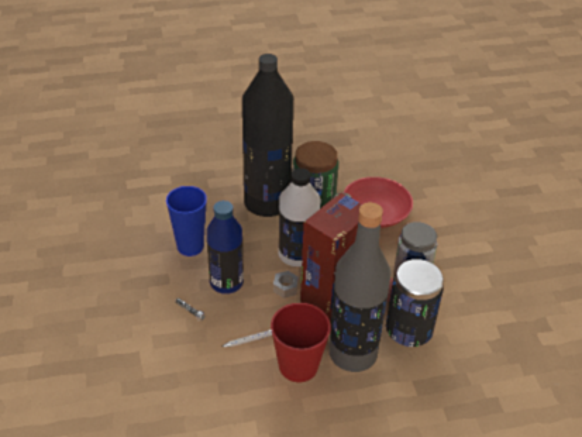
i need the depth for the bottle at (224,250) 1.25 meters
What is the depth separation between the point at (513,331) and the point at (437,116), the farther of the two? 0.41 meters
Depth of the cup at (188,222) from the viewer? 1.31 meters
Is it more than 3 meters from the camera to the point at (264,223)? Nope
For this photo, is the point at (171,11) or the point at (258,339) closer to the camera? The point at (258,339)
